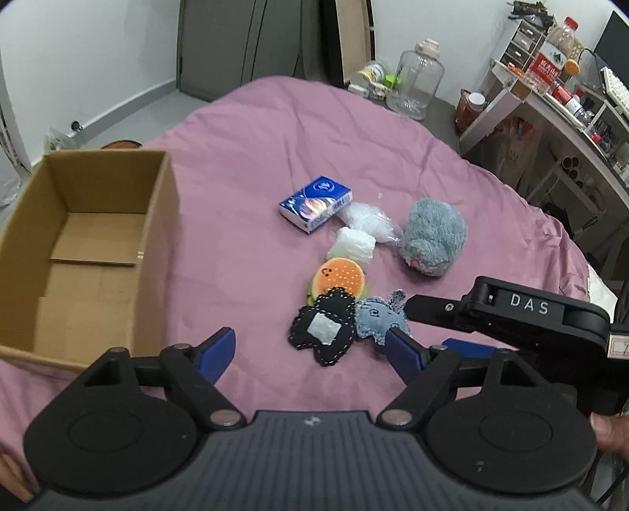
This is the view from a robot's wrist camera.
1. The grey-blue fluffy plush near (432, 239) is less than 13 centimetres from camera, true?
No
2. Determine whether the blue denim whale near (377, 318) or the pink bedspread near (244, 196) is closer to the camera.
That's the blue denim whale.
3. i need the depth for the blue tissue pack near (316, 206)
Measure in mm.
Depth: 316 millimetres.
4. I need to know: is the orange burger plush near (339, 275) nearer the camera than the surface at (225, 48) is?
Yes
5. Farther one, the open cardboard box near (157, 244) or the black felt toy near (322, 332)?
That would be the black felt toy.
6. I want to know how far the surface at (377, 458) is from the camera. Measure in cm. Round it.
Close to 5 centimetres.
